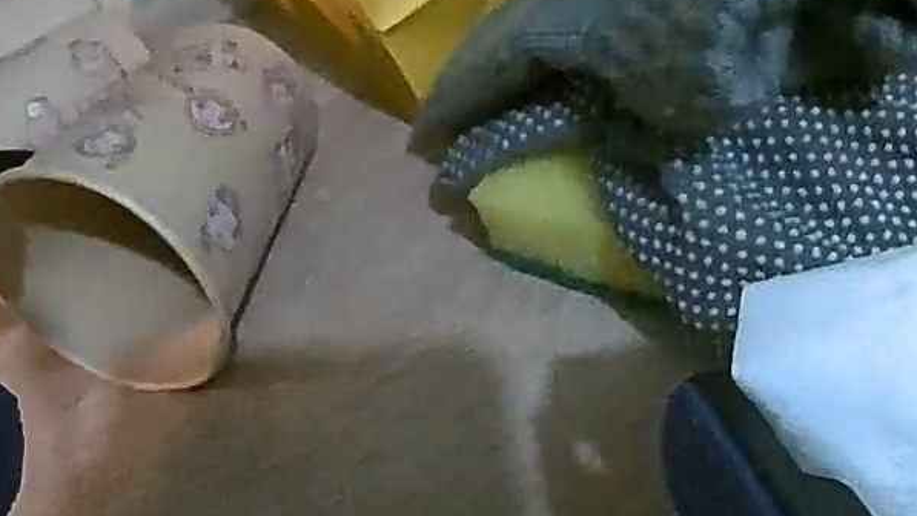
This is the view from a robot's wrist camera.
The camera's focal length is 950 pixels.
Should someone behind the camera, looking the same way, grab the pale paper cup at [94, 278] with their left or right hand if they want to reach across their body?
Right.

After a vertical flip (top swapped with bottom), which half of the image would the pale paper cup be in, left or right?
Left.

